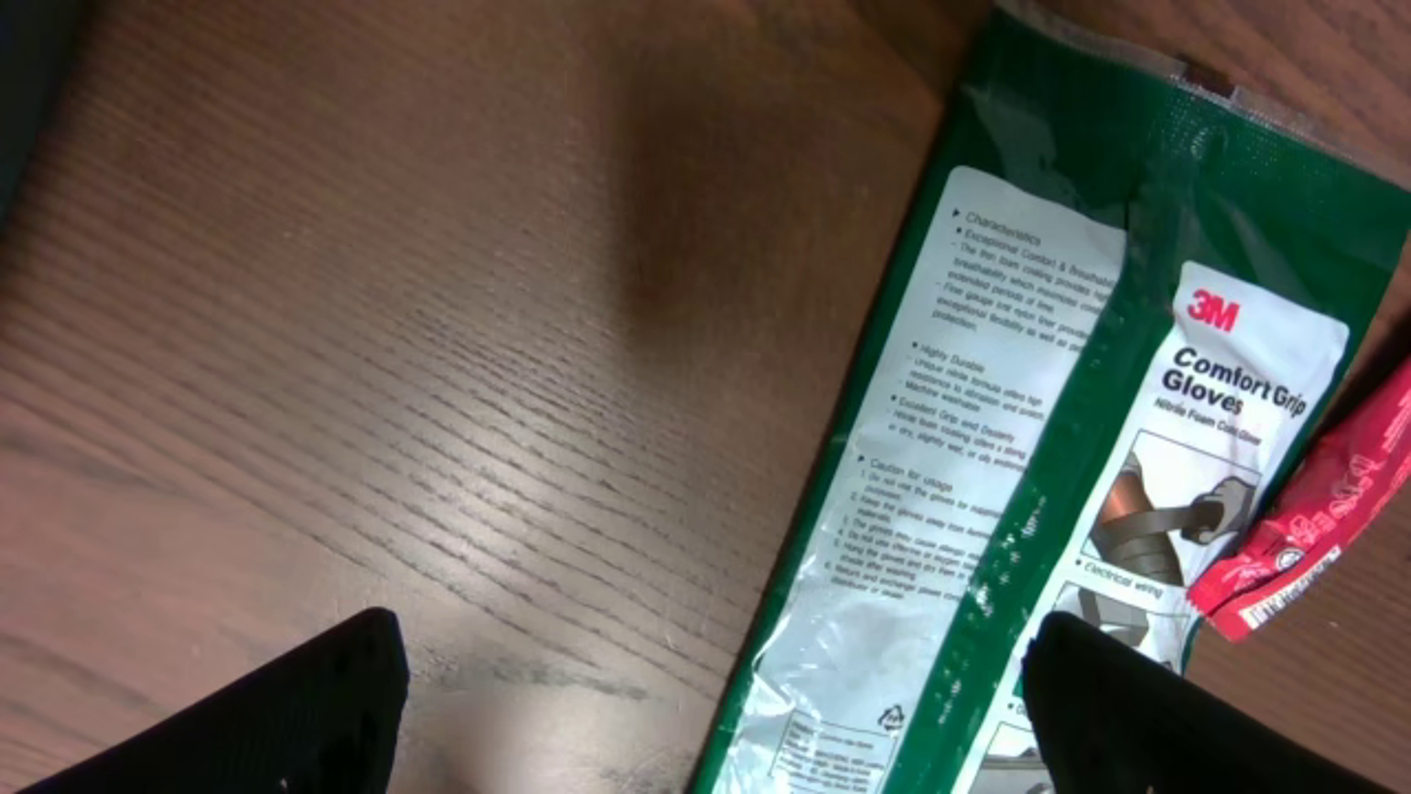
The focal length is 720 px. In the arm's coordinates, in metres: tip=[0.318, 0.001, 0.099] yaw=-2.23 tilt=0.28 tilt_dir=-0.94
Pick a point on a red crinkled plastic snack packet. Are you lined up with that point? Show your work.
Red crinkled plastic snack packet: pixel (1350, 477)
Going straight down, the gripper lands at: (676, 445)
Offset right in the image ≈ 0.191 m
Offset up in the image ≈ -0.006 m
Image right, in the arm's axes = (cos(yaw), sin(yaw)) = (cos(-2.23), sin(-2.23)) = (-0.612, -0.790)
Image up, in the arm's axes = (-sin(yaw), cos(yaw)) = (0.790, -0.612)
Move = offset right × image right + offset up × image up = 0.191 × (-0.612, -0.790) + (-0.006) × (0.790, -0.612) = (-0.122, -0.147) m
New position = tip + move = (0.318, 0.001) + (-0.122, -0.147) = (0.196, -0.146) m
Distance to move = √((-0.122)² + (-0.147)²) = 0.191 m
Lined up (within 0.02 m)? 0.191 ≥ 0.02, so no
